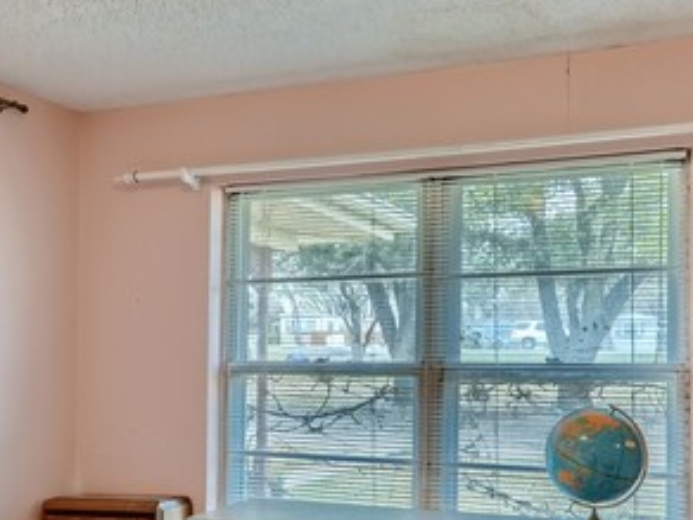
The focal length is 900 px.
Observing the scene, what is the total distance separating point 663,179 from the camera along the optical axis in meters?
3.14

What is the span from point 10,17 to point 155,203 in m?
1.08

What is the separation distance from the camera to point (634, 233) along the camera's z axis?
316 centimetres

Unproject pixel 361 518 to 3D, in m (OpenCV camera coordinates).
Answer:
(0.05, 0.90, 3.05)

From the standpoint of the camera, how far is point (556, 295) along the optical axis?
3.25m

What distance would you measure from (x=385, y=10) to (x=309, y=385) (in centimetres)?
149

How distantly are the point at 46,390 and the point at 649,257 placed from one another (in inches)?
95.9

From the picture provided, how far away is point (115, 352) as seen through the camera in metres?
3.85

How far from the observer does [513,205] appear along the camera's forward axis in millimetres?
3352

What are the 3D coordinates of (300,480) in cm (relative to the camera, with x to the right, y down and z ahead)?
(-19, 90, 358)

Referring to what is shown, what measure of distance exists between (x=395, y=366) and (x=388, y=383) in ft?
0.24

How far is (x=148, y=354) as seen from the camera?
149 inches

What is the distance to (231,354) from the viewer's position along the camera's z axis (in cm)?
375

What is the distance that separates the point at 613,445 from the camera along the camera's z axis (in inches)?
107

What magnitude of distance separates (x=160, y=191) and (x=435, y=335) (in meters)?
1.34

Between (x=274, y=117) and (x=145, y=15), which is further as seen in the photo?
(x=274, y=117)

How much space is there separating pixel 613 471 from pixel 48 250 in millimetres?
2437

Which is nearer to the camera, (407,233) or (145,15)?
(145,15)

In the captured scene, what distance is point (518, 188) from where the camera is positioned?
11.0 feet

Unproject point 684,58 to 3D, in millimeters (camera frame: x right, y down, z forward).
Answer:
(1126, -662, 3092)

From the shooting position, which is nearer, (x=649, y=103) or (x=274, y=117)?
(x=649, y=103)
